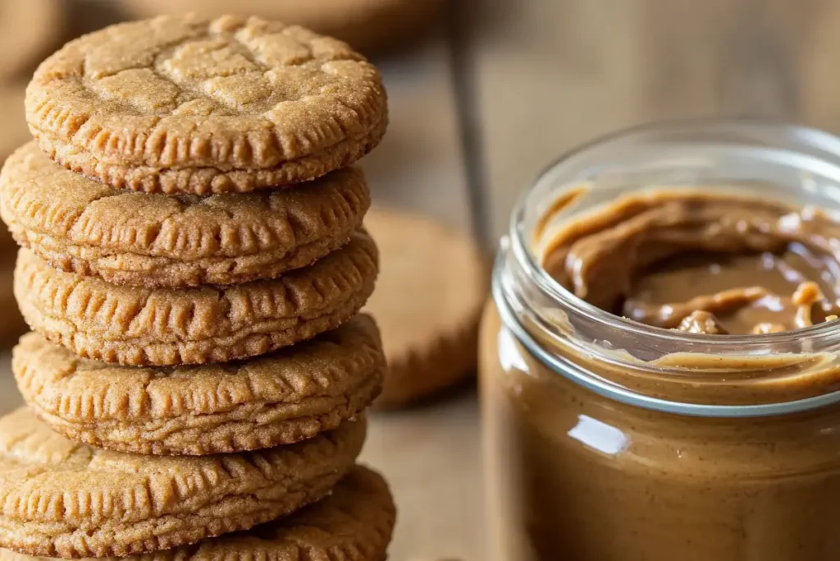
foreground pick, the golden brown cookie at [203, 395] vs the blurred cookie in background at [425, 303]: The golden brown cookie
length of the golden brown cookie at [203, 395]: 2.3 inches
